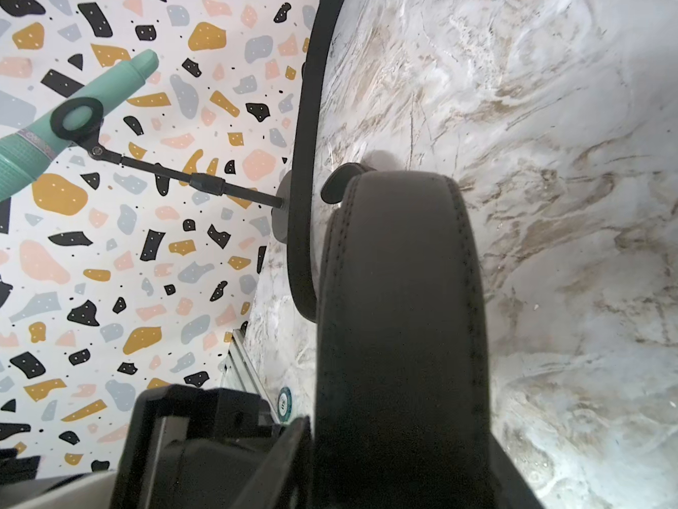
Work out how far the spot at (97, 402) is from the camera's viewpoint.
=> It's about 66.4 centimetres away.
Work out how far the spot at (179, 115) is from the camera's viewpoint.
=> It's about 61.3 centimetres away.
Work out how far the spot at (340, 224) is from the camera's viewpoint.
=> It's about 8.2 centimetres away.
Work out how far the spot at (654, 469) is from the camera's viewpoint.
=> It's about 14.4 centimetres away.
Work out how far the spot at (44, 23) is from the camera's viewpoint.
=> It's about 52.0 centimetres away.
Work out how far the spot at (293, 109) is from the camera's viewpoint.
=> It's about 68.3 centimetres away.
